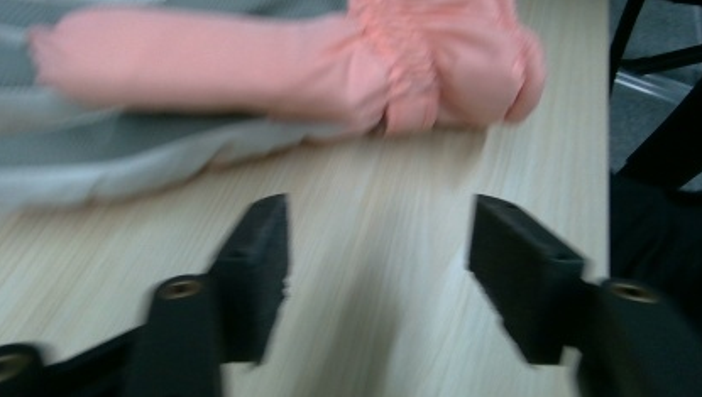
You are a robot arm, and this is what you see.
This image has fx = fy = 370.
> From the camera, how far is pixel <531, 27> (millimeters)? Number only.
212
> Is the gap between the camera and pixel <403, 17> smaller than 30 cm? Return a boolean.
true
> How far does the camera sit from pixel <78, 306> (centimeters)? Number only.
12
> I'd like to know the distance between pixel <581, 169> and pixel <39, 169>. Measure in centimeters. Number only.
21
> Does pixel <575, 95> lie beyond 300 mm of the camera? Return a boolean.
false
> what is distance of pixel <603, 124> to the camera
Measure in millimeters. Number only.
187
